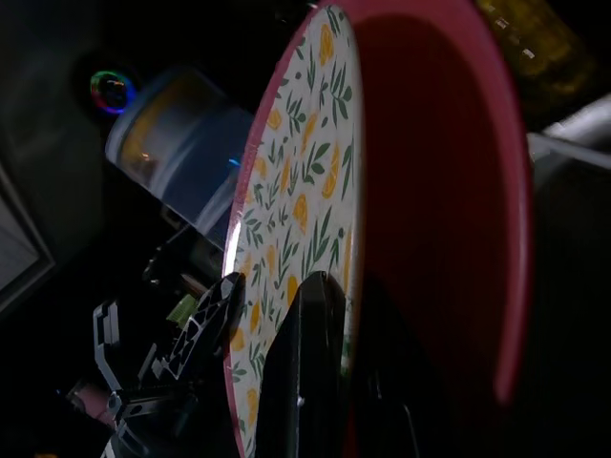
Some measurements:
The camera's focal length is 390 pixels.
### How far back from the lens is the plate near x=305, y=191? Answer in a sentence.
The plate near x=305, y=191 appears at a camera distance of 153 mm.

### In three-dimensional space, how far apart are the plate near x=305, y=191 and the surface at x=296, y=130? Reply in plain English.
Straight-line distance, the plate near x=305, y=191 to the surface at x=296, y=130: 36 mm.

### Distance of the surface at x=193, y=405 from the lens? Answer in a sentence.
The surface at x=193, y=405 is at a depth of 230 mm.

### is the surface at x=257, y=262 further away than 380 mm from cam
Nope.

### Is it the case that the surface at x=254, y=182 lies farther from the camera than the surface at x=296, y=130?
Yep.

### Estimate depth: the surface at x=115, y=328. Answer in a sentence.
Measured from the camera, the surface at x=115, y=328 is 272 mm away.

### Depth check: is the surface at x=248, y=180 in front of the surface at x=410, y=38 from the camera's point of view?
Nope.

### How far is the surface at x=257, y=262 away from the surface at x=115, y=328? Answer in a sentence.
The actual distance between the surface at x=257, y=262 and the surface at x=115, y=328 is close to 130 mm.

